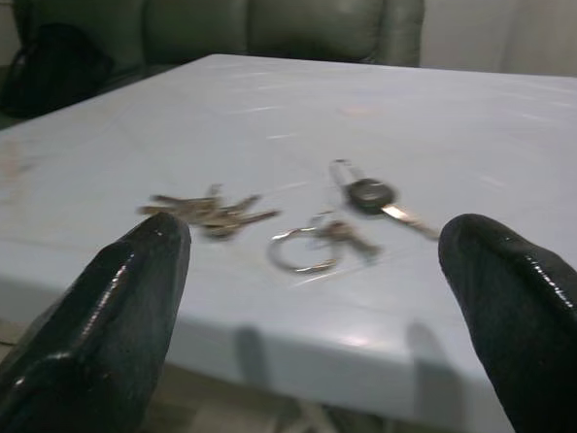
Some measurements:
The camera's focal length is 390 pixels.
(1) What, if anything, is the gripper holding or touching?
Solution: The gripper is open and isn't holding anything.
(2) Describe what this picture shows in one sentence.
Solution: Two black gripper fingers frame a white table with a bunch of keys, a small set on a ring and a black-headed key on it, with a dark padded seat behind.
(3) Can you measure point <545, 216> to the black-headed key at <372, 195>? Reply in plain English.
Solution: The distance separating point <545, 216> and the black-headed key at <372, 195> is roughly 125 millimetres.
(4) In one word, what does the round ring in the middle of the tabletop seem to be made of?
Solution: Metal
